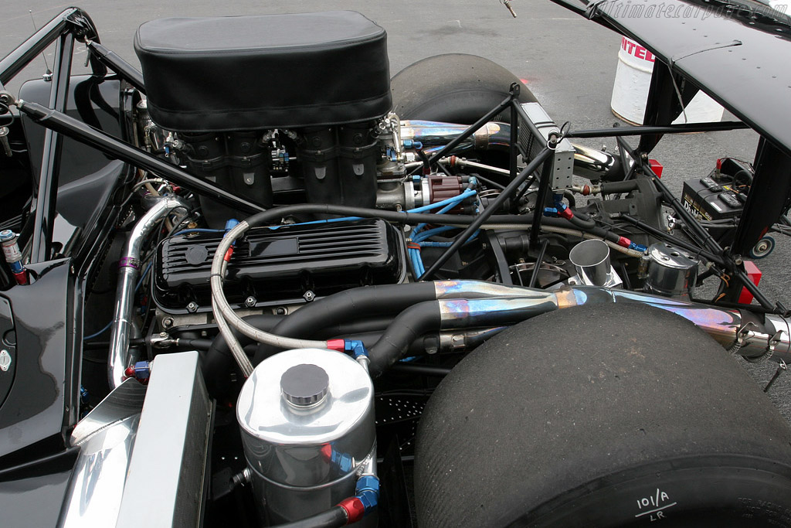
Distance, the electrical black box near (711, 199) to the black air box cover near (265, 70)? I need it in cm. A rough figure will do. Answer in JSON.
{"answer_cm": 150}

Compute the norm of the vector from the chassis frame tube near (130, 154) to the white plastic barrel near (639, 87). I need it in cm. A rough figure will do. Answer in JSON.
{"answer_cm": 299}

How much extra depth does the white plastic barrel near (639, 87) have over the black air box cover near (265, 70)? I need it in cm. A rough figure will do. Answer in JSON.
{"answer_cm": 230}

Could you check if the electrical black box near (711, 199) is closer to the camera than 100 centimetres? Answer in JSON.
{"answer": false}

How far from the surface at (558, 373) is the surface at (319, 446)? I need it in cm. A rough figure will do. Answer in JSON.
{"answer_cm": 49}

The surface at (223, 168) and the surface at (179, 94): distance? I need it in cm. A rough figure will do. Answer in JSON.
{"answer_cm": 23}

how far away is the chassis frame tube near (130, 154) from the camera in this shot
I need it in cm. A rough figure will do. Answer in JSON.
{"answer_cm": 204}

depth from camera for the surface at (179, 94)
I need it in cm. A rough figure will do. Answer in JSON.
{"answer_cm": 198}

